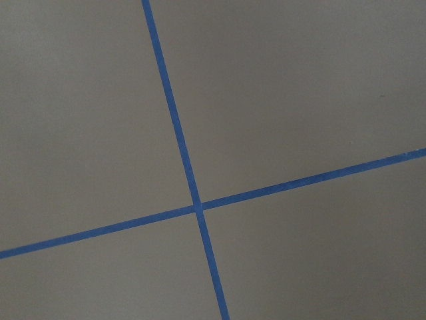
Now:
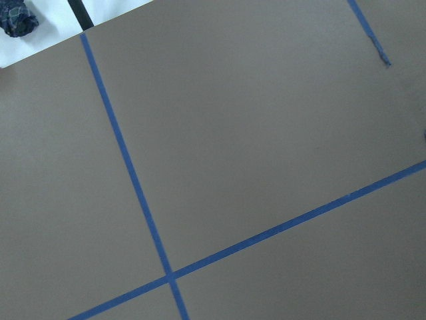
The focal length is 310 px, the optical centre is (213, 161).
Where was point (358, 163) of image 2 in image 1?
out of view
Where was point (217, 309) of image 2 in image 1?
[331, 219]
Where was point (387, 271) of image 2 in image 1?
out of view
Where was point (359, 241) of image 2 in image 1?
out of view
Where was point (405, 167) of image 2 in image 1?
out of view
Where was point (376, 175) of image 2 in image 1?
out of view
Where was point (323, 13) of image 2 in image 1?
out of view
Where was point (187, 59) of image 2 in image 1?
out of view
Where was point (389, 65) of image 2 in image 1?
out of view
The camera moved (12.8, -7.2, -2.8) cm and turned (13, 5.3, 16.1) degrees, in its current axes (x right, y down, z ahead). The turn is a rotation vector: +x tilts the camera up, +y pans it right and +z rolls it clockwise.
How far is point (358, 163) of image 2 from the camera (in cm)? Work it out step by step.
In image 1: out of view, so can't triangulate
Estimated depth ≈ 43.5 cm
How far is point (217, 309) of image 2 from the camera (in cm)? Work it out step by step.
In image 1: (331, 219)
Lens distortion: small
Corrected for the turn = (331, 219) rotated by (-13, -5.3, -16.1) degrees = (327, 259)
Parallax in x = 327 - 217 = 110 px
Pixels from centre = 327 - 213 = 114 px
Depth = (focal length * move right - pixels from centre * move ahead) / parallax = (310 * 12.8 - 114 * (-2.8)) / 110 = (3968 - (-319.2)) / 110 = 4287.2 / 110 = 39.0 cm
